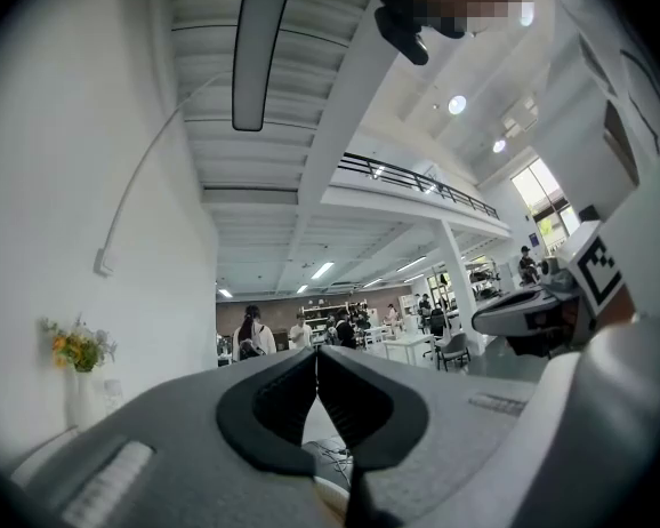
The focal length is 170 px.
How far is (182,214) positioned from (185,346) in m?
1.128

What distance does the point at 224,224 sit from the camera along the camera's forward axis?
2323 mm

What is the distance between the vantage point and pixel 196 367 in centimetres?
121.8

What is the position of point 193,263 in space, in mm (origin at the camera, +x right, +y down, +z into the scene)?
(-1358, -1, 1435)

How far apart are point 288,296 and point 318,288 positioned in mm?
914

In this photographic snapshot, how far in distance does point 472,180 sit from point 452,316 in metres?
5.815

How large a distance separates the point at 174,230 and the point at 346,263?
163.79 inches

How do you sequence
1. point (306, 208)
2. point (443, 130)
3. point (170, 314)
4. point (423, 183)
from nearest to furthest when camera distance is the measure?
point (170, 314) < point (306, 208) < point (423, 183) < point (443, 130)

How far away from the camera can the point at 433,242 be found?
14.887ft

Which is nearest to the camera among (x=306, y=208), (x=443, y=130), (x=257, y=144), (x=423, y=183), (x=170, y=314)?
(x=170, y=314)

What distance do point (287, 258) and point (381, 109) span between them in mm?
4763

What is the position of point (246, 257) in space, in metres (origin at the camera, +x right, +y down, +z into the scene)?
(-1.857, -0.137, 3.566)

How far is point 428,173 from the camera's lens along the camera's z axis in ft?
15.988

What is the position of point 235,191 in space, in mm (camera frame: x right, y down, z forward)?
(-1094, -853, 1759)

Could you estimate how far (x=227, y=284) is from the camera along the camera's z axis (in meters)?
4.537

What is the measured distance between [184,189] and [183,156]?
0.952 ft

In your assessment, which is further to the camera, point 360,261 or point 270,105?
point 360,261

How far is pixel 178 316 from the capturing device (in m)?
1.046

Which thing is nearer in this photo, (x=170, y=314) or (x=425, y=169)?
(x=170, y=314)

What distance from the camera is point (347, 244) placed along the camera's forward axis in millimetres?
3901

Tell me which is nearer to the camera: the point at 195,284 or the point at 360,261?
the point at 195,284

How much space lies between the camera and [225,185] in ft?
5.510

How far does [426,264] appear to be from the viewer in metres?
5.119
